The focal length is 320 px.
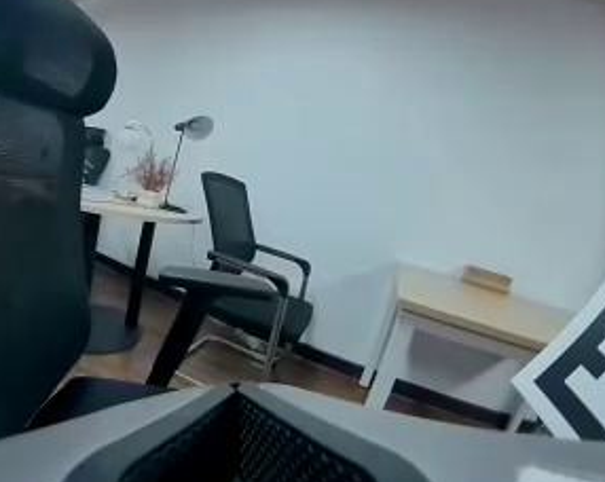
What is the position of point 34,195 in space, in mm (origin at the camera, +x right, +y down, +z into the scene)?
(-358, -62, 334)

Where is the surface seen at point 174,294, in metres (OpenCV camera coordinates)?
(-0.941, 0.413, 2.230)

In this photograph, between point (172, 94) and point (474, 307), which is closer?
point (474, 307)

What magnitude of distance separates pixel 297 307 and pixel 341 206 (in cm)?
67.3

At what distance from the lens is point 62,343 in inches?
16.28

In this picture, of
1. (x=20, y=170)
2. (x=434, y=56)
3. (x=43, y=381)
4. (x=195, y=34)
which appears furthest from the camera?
(x=195, y=34)

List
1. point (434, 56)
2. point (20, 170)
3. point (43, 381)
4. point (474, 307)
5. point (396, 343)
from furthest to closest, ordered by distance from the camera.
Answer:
point (434, 56)
point (474, 307)
point (396, 343)
point (43, 381)
point (20, 170)

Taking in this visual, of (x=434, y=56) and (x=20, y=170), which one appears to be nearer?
(x=20, y=170)

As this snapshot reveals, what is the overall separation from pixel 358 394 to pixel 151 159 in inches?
65.15

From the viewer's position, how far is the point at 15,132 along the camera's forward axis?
0.913ft

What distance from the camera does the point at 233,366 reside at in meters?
1.633

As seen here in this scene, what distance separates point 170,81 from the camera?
7.194 ft

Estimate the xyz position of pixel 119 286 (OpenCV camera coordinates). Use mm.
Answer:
(-1372, 361, 2148)

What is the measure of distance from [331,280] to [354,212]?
42.3 centimetres

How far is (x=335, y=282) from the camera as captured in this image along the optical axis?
193.5 centimetres

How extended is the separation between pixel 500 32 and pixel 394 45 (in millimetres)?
635

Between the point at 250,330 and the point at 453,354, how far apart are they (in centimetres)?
123.1

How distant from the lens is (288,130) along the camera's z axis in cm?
195.6

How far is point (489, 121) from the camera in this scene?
1.658 meters

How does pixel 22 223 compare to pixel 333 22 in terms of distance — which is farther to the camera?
pixel 333 22

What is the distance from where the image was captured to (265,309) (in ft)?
4.524

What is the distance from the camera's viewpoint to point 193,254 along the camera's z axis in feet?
7.221

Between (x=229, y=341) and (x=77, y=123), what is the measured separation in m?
1.672
